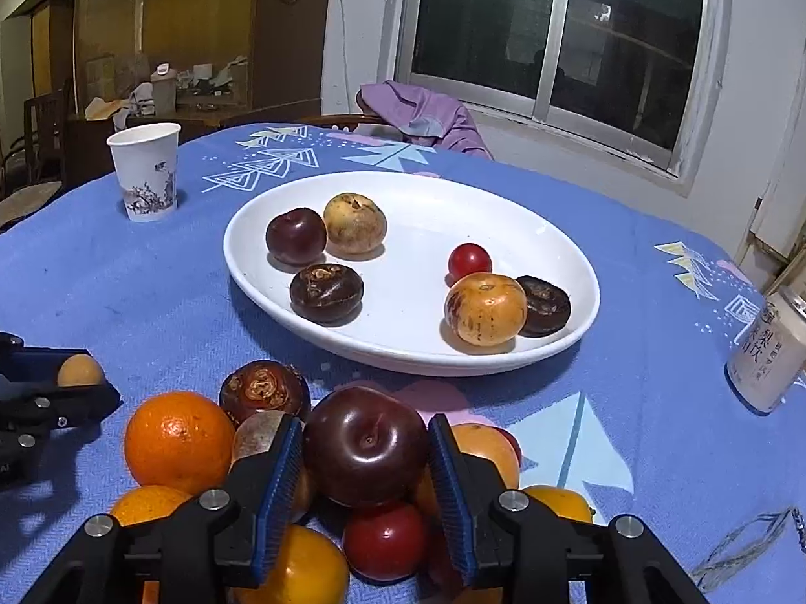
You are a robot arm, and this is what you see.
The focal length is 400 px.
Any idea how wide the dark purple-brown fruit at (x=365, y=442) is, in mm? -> Around 39 millimetres across.
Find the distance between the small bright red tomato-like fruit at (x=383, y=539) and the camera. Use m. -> Roughly 0.12 metres.
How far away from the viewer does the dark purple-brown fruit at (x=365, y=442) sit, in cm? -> It's roughly 11 centimetres from the lens.
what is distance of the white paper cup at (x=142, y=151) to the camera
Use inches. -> It's roughly 11 inches from the lens.
